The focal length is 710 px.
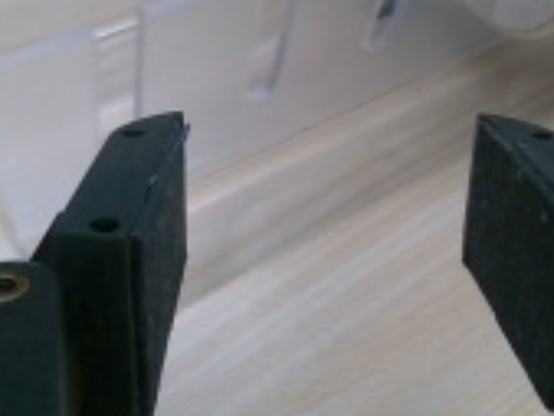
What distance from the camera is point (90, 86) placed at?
0.462 ft

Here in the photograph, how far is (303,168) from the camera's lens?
203 millimetres

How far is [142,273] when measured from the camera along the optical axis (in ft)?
0.26

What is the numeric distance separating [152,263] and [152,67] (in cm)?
7.3

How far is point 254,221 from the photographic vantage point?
0.19 m

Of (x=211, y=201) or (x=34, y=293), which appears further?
(x=211, y=201)

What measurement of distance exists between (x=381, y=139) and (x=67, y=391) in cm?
16.1

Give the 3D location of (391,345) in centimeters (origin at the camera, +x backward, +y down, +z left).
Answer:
(-17.7, 3.4, -2.8)

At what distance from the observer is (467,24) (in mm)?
215

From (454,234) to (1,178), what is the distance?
118mm

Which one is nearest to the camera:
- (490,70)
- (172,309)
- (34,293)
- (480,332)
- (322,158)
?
(34,293)

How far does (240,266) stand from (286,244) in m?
0.01

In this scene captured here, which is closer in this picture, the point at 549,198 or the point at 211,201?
the point at 549,198

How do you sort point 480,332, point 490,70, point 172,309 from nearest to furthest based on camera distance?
point 172,309 < point 480,332 < point 490,70

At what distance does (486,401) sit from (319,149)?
8.2cm

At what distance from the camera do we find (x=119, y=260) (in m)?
0.08

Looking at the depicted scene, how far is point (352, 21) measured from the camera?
0.18 metres

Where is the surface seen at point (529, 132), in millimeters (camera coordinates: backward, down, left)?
(-102, -11, -37)

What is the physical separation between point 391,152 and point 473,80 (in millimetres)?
44

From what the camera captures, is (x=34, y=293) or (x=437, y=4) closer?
(x=34, y=293)

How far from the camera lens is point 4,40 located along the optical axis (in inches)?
7.94

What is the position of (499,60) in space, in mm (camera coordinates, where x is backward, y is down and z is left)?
(-236, -50, -75)

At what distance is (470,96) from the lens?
0.23m
